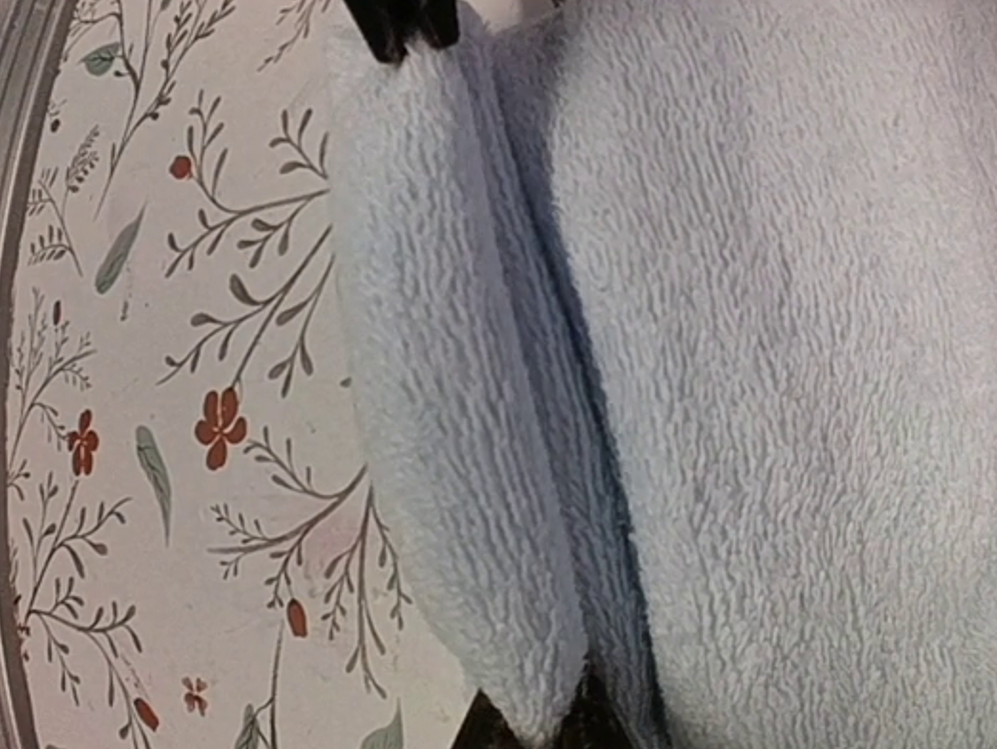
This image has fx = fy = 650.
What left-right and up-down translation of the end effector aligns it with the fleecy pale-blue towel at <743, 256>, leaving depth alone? Right: 0.032 m and up: 0.062 m
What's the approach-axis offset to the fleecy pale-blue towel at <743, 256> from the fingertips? 0.032 m
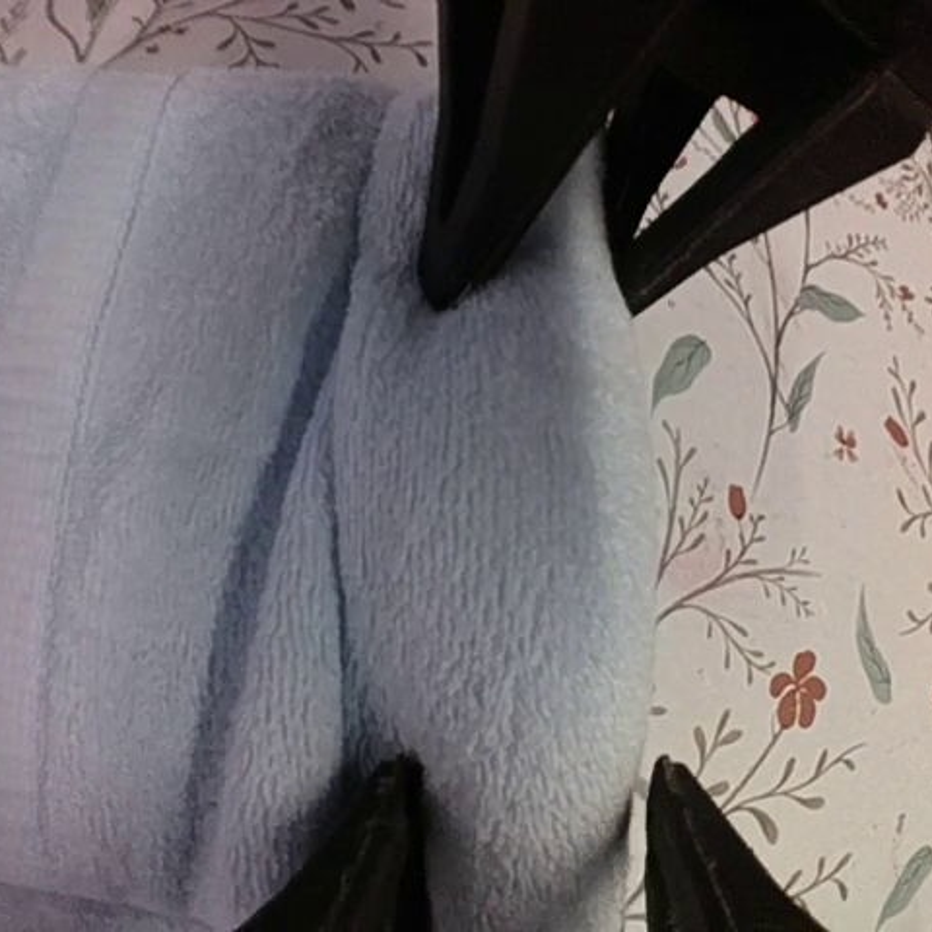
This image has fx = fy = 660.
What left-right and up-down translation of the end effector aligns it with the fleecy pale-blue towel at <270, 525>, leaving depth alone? Left: 0.043 m and up: 0.032 m
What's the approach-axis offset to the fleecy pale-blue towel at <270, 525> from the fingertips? 0.026 m
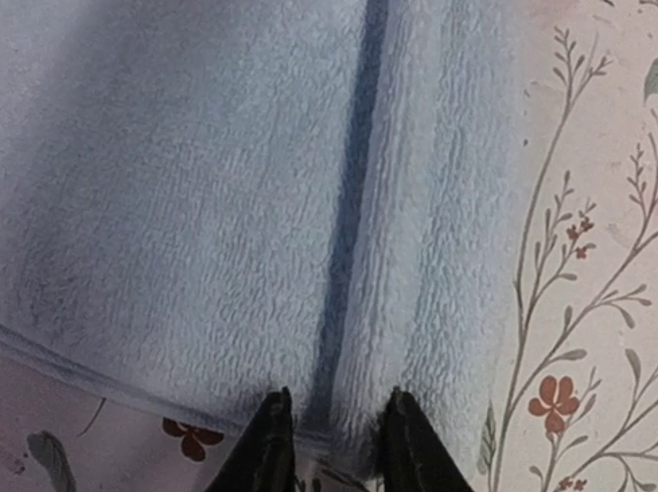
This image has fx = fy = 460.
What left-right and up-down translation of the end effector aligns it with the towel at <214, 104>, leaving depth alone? Left: 0.033 m and up: 0.054 m
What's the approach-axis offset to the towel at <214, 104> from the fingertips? 0.053 m
